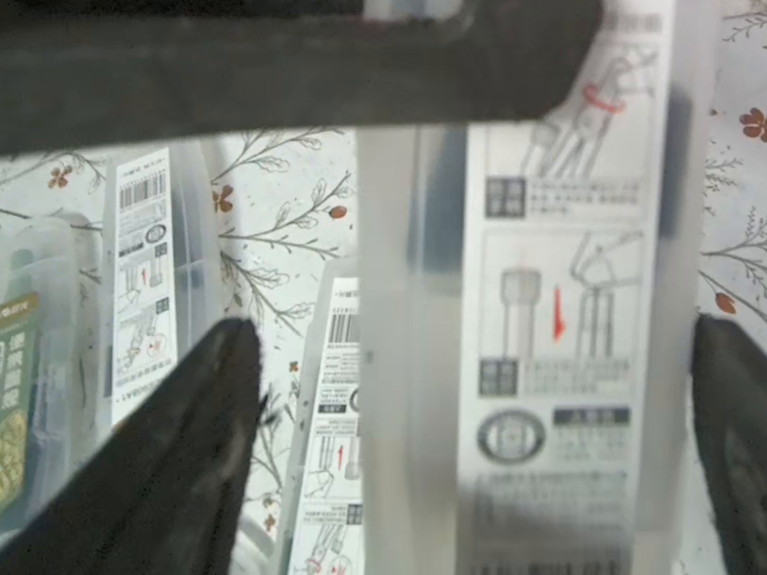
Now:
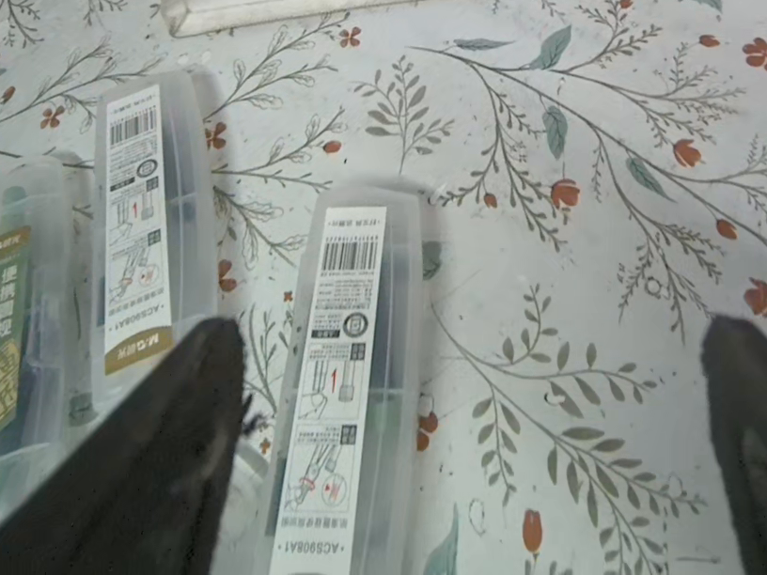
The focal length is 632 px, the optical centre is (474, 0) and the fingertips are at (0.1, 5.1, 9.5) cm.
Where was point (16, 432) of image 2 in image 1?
[21, 508]
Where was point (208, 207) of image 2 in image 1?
[215, 273]
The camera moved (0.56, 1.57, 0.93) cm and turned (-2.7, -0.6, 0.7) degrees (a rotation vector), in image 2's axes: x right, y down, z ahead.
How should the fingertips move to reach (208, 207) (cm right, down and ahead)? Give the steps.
Match in image 1: (215, 273)
Lens distortion: small, but non-square pixels can throw off triangulation
Depth ≈ 26.2 cm
Right of the camera ≈ -11.1 cm
Down from the camera ≈ 8.0 cm
From the fingertips = (right, down, depth) − fingertips = (-11.1, 8.0, 26.2) − (0.1, 5.1, 9.5) = (-11.2, 2.9, 16.7) cm
Between the fingers? no
